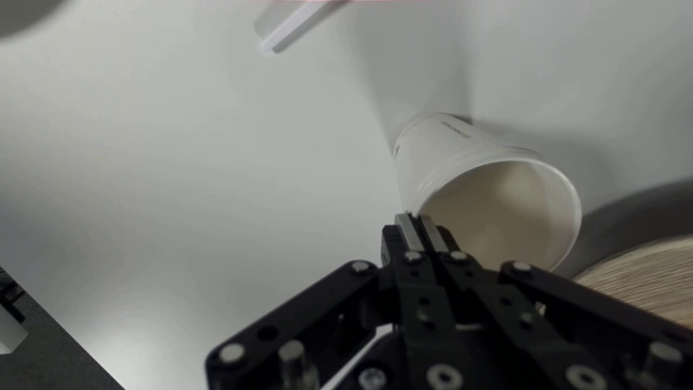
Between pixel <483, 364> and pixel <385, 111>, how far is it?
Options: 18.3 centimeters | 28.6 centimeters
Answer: 18.3 centimeters
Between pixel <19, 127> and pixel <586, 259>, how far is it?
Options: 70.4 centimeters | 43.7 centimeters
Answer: 43.7 centimeters
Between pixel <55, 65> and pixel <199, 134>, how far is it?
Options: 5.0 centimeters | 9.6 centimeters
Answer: 9.6 centimeters
